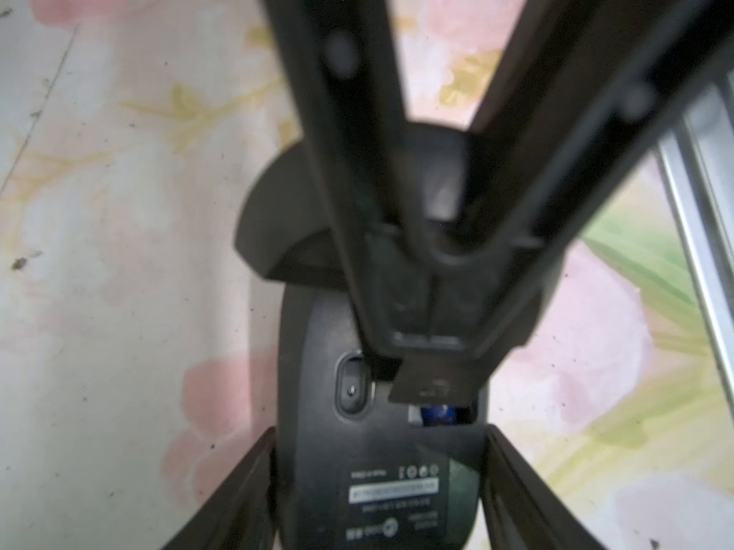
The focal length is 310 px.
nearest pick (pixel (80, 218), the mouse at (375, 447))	mouse at (375, 447)
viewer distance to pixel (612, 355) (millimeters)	113
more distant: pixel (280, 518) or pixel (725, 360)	pixel (725, 360)
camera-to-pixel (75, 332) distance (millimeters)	104
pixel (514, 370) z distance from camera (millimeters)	110
